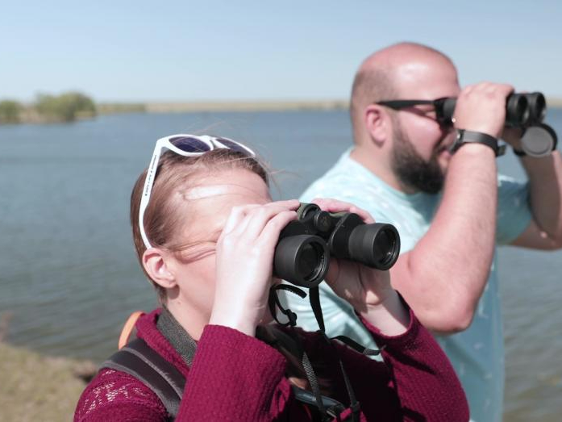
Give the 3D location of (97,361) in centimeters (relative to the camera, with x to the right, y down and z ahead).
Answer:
(-182, 150, 682)

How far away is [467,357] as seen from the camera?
6.60 feet

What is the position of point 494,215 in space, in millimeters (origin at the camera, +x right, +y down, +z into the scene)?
(576, 13, 1787)

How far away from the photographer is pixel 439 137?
220cm

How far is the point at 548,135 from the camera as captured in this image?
2.23 m

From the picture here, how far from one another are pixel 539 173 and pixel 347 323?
1026 millimetres

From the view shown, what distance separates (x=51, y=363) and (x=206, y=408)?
531cm

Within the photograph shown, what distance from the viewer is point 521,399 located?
595 cm

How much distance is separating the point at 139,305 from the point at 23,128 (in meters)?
71.1

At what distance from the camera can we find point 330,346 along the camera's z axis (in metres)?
1.49

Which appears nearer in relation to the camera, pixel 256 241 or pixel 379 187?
pixel 256 241

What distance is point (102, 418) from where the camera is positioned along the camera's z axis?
47.2 inches

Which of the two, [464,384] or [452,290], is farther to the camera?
[464,384]

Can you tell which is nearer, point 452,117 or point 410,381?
point 410,381

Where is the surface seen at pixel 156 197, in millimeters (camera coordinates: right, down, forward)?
(-268, -30, 1471)

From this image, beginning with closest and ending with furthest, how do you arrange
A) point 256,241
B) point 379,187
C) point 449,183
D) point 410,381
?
point 256,241, point 410,381, point 449,183, point 379,187

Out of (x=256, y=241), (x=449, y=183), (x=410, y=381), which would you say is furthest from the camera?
(x=449, y=183)

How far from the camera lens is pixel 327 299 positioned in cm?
190

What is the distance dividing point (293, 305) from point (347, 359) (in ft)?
1.59

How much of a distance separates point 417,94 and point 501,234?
682 mm

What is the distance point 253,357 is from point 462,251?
76 centimetres

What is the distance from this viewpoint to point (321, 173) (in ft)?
67.5

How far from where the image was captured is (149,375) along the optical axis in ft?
4.22
